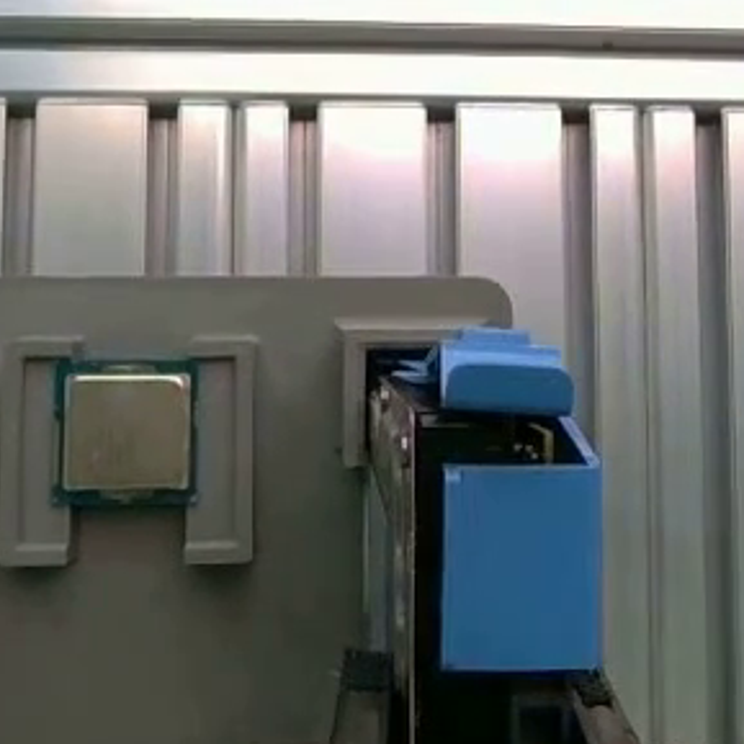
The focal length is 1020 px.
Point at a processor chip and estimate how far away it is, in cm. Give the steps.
Location: (127, 410)
Edges: (124, 364), (124, 503)
Size in the image = 503 - 364 = 139 px
True size ≈ 3.6 cm
Distance = focal length × true size / size in the image = 1020 × 3.6 / 139 = 26.4 cm
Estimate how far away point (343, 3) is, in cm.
29.5
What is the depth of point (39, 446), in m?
0.263
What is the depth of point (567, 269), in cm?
29.7
